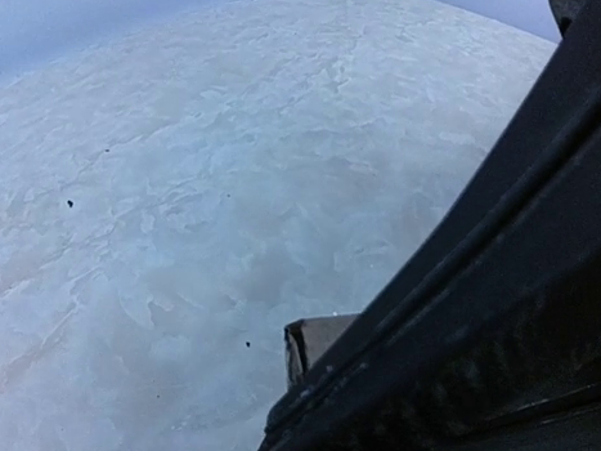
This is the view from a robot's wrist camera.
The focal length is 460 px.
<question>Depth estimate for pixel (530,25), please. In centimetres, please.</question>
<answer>53.7 centimetres.</answer>
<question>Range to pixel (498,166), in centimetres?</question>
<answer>4.6 centimetres.</answer>
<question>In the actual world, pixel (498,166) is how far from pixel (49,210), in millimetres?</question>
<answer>259 millimetres.</answer>
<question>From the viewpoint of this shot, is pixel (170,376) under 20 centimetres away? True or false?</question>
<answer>True.</answer>
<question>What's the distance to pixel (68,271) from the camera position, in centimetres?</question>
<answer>20.9 centimetres.</answer>
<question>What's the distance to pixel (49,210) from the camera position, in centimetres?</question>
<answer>24.2 centimetres.</answer>
